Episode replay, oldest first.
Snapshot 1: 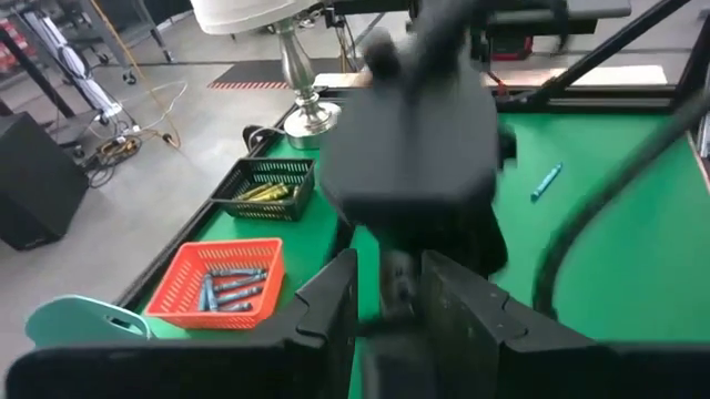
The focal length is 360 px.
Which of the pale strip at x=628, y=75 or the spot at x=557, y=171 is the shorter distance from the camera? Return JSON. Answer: {"result": "spot at x=557, y=171"}
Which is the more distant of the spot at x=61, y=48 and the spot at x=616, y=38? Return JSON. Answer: {"result": "spot at x=61, y=48"}
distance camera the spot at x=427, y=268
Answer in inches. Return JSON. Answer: {"result_in": 3.8}
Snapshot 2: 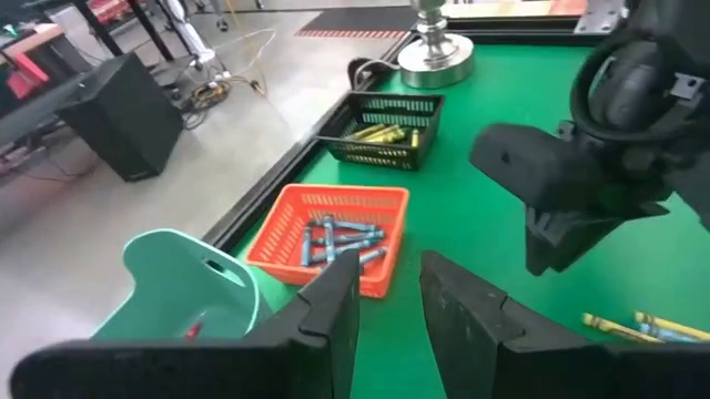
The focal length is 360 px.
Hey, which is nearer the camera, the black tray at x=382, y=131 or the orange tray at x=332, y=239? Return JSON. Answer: {"result": "orange tray"}
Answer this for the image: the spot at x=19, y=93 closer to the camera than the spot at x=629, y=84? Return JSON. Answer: {"result": false}
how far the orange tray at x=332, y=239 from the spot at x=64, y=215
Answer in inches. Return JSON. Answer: {"result_in": 101.3}
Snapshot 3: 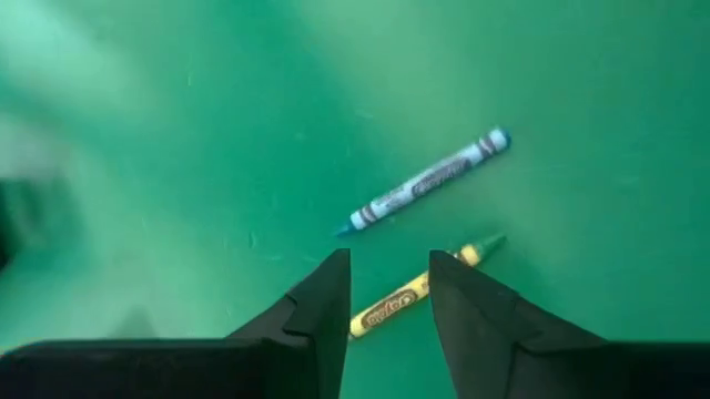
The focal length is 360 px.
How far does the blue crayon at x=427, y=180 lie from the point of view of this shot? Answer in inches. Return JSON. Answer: {"result_in": 6.5}
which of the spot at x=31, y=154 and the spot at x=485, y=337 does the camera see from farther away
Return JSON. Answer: {"result": "spot at x=31, y=154"}
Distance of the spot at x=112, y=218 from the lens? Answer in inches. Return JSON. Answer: {"result_in": 9.2}
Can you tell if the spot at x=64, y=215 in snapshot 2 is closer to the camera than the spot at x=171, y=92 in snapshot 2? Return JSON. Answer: {"result": true}
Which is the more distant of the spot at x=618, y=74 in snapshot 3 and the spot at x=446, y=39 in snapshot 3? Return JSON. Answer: {"result": "spot at x=446, y=39 in snapshot 3"}
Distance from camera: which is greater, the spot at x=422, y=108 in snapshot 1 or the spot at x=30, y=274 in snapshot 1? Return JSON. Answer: {"result": "spot at x=30, y=274 in snapshot 1"}
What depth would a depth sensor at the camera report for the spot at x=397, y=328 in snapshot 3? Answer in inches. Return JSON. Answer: {"result_in": 6.5}
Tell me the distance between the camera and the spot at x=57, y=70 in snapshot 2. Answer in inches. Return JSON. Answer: {"result_in": 95.4}
